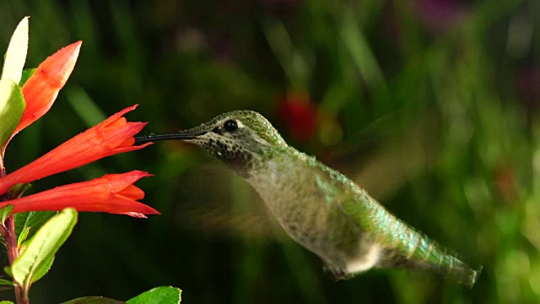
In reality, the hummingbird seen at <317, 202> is 0.025 meters wide.
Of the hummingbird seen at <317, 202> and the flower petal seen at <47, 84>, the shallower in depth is the flower petal.
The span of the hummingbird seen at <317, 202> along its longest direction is 0.111 meters.
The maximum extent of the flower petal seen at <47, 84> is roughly 0.027 meters.
